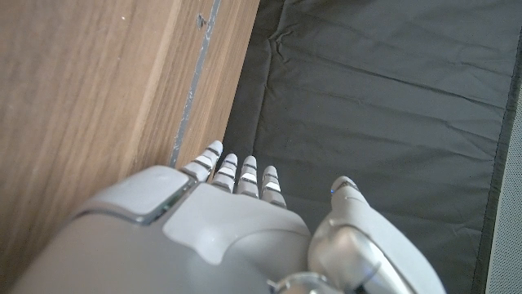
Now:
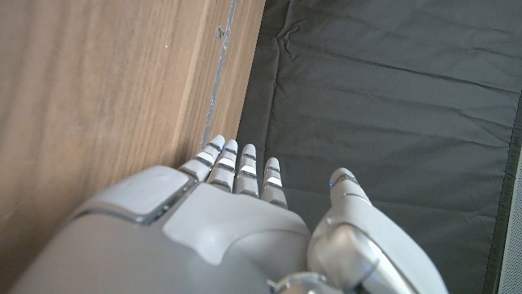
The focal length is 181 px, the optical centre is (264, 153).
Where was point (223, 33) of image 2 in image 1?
[206, 23]
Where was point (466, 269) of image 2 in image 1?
[452, 283]
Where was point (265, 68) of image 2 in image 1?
[256, 69]
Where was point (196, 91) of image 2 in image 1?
[169, 79]
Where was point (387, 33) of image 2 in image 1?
[379, 43]
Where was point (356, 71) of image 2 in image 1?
[347, 78]
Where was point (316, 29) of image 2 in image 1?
[309, 34]
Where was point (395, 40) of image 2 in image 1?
[386, 49]
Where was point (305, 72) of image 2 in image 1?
[296, 75]
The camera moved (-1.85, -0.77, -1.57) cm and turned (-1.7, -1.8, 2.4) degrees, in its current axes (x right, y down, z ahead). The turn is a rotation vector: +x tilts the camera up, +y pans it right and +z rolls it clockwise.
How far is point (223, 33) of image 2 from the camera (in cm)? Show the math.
Match in image 1: (206, 23)
Lens distortion: small, but non-square pixels can throw off triangulation
Depth ≈ 24.5 cm
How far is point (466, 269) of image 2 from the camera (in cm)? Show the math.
Match in image 1: (452, 283)
Lens distortion: small, but non-square pixels can throw off triangulation
Depth ≈ 53.5 cm
